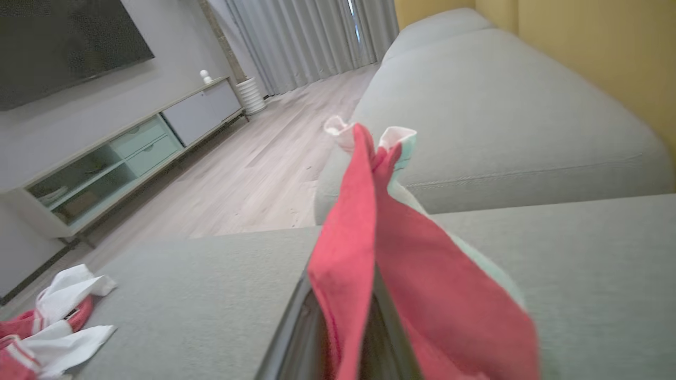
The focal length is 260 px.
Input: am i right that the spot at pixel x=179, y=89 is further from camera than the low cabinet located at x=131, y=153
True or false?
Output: True.
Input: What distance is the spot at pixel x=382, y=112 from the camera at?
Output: About 0.6 metres.
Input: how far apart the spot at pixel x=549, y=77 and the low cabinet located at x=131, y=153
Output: About 2.3 metres.
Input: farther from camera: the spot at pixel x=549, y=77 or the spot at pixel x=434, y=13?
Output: The spot at pixel x=434, y=13.
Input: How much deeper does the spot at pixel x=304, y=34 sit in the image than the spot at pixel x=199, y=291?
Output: About 2.8 metres.
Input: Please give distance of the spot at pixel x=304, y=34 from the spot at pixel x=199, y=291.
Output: About 3.6 metres.
